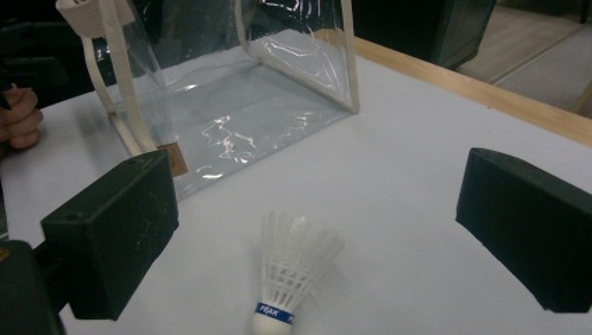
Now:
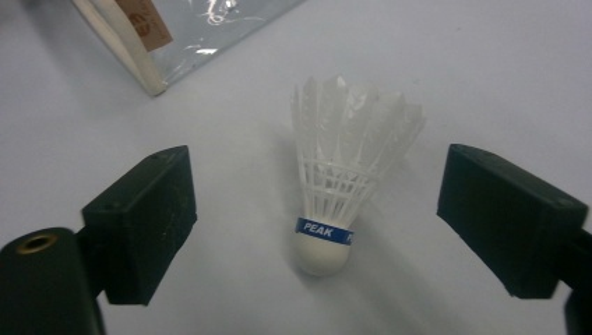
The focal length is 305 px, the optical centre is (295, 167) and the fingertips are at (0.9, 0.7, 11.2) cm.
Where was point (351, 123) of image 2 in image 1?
[293, 239]
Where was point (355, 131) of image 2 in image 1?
[295, 245]
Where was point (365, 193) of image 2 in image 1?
[303, 286]
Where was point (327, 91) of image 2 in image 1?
[281, 219]
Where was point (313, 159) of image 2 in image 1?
[271, 262]
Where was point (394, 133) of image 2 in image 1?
[320, 248]
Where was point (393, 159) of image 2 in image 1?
[320, 266]
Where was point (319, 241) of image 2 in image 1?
[268, 320]
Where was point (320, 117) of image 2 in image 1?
[276, 234]
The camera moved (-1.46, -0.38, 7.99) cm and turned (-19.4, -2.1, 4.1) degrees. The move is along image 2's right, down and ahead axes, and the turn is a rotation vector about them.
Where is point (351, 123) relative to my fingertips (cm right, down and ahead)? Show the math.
Same point in image 1: (293, 239)
Lens distortion: small
Corrected for the turn = (293, 239) rotated by (19.4, 2.1, -4.1) degrees = (306, 134)
Disparity in x = 306 - 351 = -45 px
Pixels from centre = 306 - 295 = 11 px
Depth = (focal length * move right - pixels from centre * move ahead) / disparity = (305 * (-1.46) - 11 * 7.99) / (-45) = (-445.3 - 87.89) / (-45) = -533.19 / (-45) = 11.8 cm
Right of the camera = (x - centre x) * depth / focal length = (351 - 295) * 11.8 / 305 = 2.2 cm
Down from the camera = (y - centre y) * depth / focal length = (123 - 167) * 11.8 / 305 = -1.7 cm
From the fingertips = (right, down, depth) - fingertips = (2.2, -1.7, 11.8) - (0.9, 0.7, 11.2) = (1.3, -2.4, 0.6) cm
Would the fingertips close on that exact spot? no
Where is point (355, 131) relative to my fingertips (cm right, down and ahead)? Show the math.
Same point in image 1: (295, 245)
Lens distortion: small
Corrected for the turn = (295, 245) rotated by (19.4, 2.1, -4.1) degrees = (308, 140)
Disparity in x = 308 - 355 = -47 px
Pixels from centre = 308 - 295 = 13 px
Depth = (focal length * move right - pixels from centre * move ahead) / disparity = (305 * (-1.46) - 13 * 7.99) / (-47) = (-445.3 - 103.87) / (-47) = -549.17 / (-47) = 11.7 cm
Right of the camera = (x - centre x) * depth / focal length = (355 - 295) * 11.7 / 305 = 2.3 cm
Down from the camera = (y - centre y) * depth / focal length = (131 - 167) * 11.7 / 305 = -1.4 cm
From the fingertips = (right, down, depth) - fingertips = (2.3, -1.4, 11.7) - (0.9, 0.7, 11.2) = (1.4, -2.1, 0.5) cm
Would the fingertips close on that exact spot? maybe
